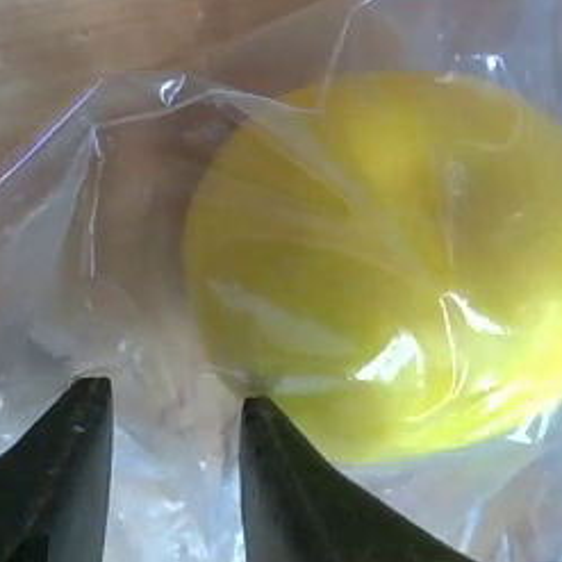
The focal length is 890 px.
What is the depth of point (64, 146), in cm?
15.3
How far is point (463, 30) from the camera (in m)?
0.22
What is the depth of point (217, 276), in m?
0.15
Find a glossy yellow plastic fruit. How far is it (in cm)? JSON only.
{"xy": [406, 249], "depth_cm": 14.3}
